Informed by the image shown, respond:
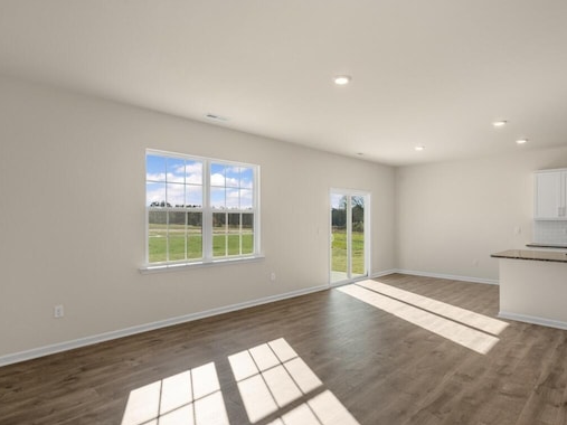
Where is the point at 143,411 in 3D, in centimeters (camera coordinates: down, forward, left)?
(145, 259, 101)

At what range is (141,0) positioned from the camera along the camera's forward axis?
229cm

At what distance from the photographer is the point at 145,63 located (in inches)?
125

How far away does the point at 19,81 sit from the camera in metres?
3.67

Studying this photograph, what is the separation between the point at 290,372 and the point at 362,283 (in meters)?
4.45

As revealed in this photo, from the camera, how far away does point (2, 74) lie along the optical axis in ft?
11.7

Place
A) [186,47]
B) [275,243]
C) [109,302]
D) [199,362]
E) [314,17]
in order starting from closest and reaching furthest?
[314,17] → [186,47] → [199,362] → [109,302] → [275,243]

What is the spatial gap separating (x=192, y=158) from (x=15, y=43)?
2.31 meters

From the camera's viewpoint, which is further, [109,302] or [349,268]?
[349,268]

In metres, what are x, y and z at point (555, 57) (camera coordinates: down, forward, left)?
(-1.30, 2.79, -2.29)

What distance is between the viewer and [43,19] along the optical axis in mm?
2566

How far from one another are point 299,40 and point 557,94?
300 cm

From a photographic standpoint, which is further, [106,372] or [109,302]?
[109,302]

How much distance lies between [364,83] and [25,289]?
3.94m

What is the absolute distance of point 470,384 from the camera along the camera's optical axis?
280cm

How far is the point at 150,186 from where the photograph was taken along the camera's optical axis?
15.2 ft

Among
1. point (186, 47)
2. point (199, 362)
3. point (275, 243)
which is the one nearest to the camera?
point (186, 47)

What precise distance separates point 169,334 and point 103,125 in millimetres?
2552

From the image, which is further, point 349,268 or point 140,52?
point 349,268

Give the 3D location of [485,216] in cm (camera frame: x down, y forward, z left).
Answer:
(9, 718, -437)

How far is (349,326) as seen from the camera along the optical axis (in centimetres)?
446

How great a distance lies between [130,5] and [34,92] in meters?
2.06

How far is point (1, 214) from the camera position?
11.6ft
